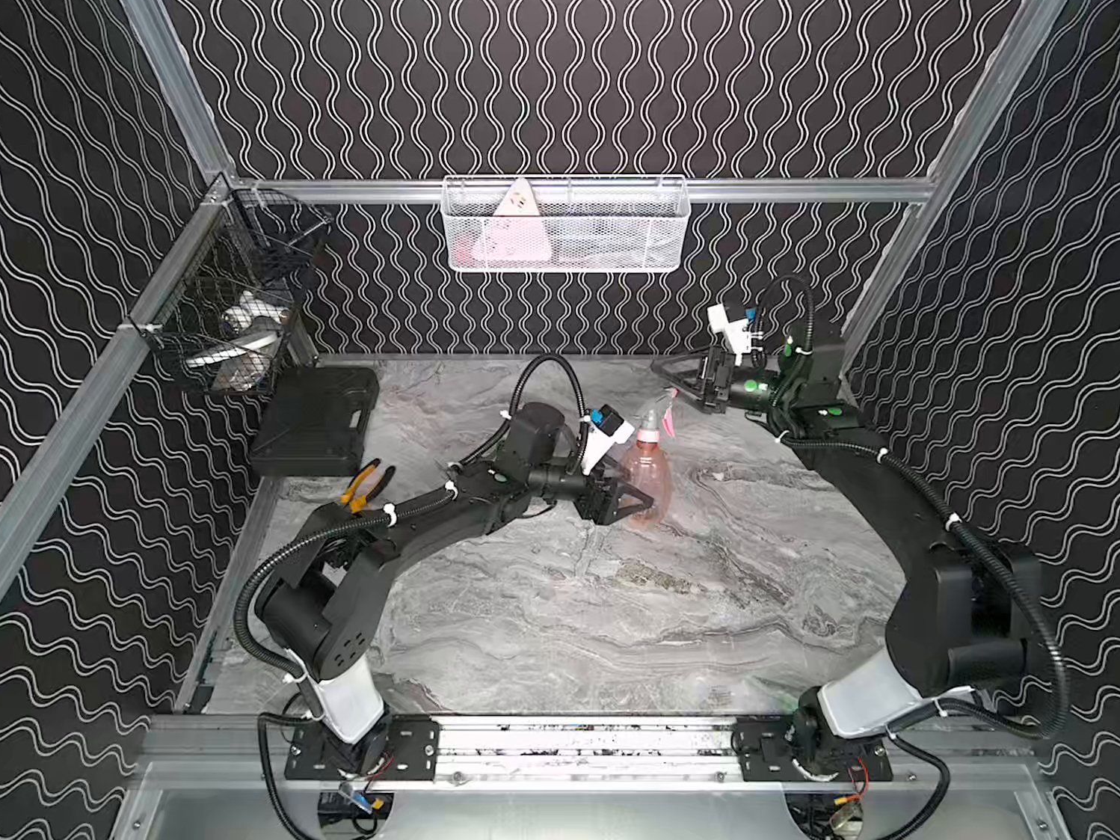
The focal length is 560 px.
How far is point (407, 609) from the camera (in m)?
0.886
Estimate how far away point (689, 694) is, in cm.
81.0
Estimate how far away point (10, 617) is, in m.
0.569
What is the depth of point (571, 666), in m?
0.833
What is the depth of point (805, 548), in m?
0.949
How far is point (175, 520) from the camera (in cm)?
82.6
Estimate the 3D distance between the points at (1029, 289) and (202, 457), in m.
1.253
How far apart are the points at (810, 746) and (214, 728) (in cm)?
79.8
